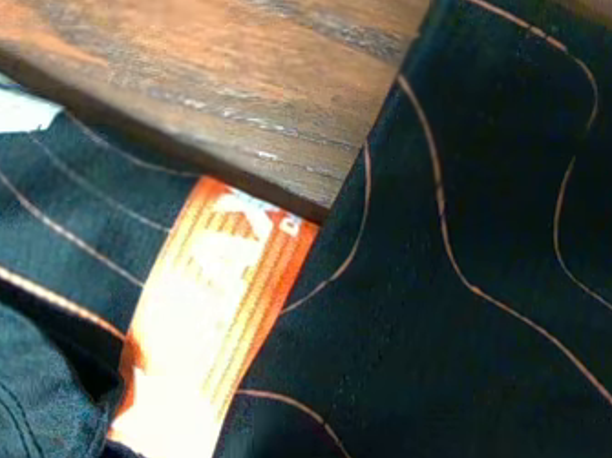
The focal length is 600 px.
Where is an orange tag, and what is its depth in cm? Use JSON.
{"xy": [236, 247], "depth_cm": 10.9}
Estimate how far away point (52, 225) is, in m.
0.109
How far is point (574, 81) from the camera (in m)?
0.102
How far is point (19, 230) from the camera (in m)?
0.109
